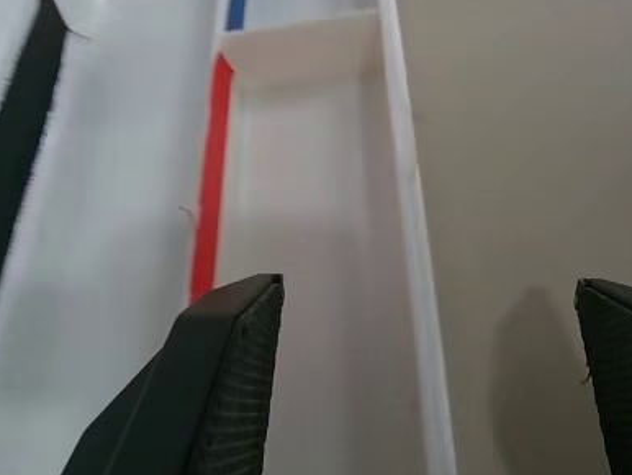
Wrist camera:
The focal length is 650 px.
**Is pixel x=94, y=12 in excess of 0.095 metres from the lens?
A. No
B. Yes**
B.

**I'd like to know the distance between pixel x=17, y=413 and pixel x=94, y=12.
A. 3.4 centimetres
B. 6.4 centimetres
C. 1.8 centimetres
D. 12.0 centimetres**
D.

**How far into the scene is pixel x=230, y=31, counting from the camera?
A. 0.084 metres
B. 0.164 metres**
B.

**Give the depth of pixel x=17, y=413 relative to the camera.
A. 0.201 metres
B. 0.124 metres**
B.

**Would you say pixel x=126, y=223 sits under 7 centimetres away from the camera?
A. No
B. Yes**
A.

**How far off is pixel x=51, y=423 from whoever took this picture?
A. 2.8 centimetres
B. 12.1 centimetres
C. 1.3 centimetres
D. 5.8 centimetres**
B.

